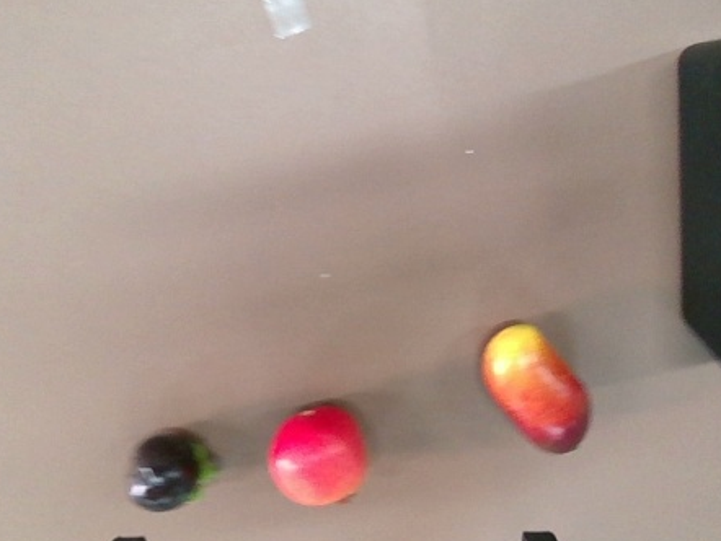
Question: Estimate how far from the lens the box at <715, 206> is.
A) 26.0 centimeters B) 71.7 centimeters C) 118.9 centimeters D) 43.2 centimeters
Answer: D)

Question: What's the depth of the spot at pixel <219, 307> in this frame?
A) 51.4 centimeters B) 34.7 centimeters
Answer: A)

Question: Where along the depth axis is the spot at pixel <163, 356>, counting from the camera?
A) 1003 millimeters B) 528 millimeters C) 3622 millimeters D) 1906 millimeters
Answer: B)

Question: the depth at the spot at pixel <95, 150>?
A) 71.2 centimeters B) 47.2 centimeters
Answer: B)

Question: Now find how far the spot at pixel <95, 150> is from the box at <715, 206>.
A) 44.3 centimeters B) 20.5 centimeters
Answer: A)

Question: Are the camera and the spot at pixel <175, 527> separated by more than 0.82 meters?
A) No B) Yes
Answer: A)

